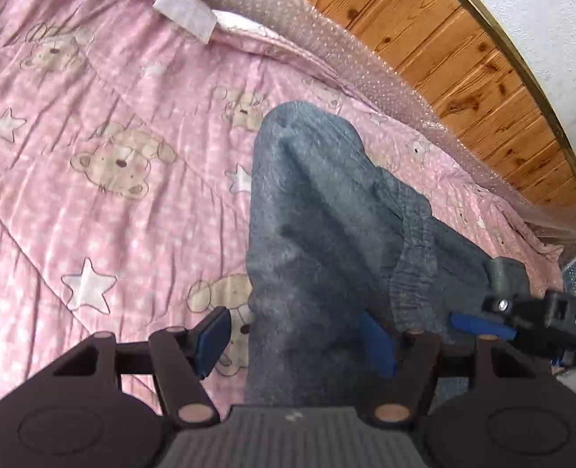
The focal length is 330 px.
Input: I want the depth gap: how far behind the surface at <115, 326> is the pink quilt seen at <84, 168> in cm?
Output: Roughly 2.6 centimetres
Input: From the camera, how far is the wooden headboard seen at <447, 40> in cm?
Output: Roughly 34.5 centimetres
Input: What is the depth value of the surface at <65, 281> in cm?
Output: Roughly 13.0 centimetres
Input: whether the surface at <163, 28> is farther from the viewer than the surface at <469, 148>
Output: No
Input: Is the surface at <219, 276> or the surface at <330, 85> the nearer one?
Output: The surface at <219, 276>
